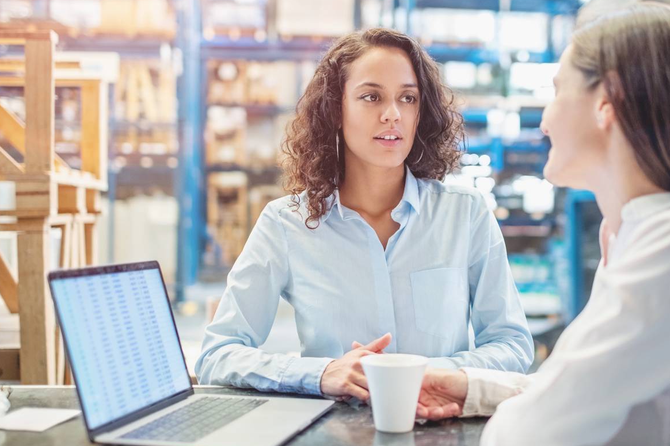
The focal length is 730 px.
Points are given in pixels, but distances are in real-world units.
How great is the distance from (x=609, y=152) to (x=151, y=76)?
6679mm

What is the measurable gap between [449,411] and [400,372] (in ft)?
0.54

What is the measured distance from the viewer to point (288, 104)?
7385 millimetres

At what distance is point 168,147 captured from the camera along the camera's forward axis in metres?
7.23

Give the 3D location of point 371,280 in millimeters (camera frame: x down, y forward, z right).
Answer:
(138, 1729, 88)

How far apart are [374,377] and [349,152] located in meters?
1.01

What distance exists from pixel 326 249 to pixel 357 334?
0.21m

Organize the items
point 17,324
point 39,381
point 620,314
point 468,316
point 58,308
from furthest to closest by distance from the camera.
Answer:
1. point 17,324
2. point 39,381
3. point 468,316
4. point 58,308
5. point 620,314

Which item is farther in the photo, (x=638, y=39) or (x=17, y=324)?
(x=17, y=324)

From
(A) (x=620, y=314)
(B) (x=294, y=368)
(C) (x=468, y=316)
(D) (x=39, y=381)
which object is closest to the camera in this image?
(A) (x=620, y=314)

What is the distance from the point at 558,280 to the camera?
6393mm

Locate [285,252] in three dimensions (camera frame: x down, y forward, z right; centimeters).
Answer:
(7, 176, -12)

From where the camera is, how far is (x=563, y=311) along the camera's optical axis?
5963 mm

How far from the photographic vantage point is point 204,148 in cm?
791

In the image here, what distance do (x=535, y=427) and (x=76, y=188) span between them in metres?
2.80

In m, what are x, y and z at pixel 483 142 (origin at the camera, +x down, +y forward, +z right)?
(-0.72, 6.36, 1.32)

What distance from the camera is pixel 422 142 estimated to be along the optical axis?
198 cm

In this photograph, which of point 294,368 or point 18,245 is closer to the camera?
point 294,368

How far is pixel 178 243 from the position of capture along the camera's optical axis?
688 centimetres

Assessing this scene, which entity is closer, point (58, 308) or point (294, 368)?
point (58, 308)

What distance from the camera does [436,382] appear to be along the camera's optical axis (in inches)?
46.2

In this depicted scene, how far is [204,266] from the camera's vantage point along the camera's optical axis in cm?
762

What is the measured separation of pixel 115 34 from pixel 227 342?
235 inches
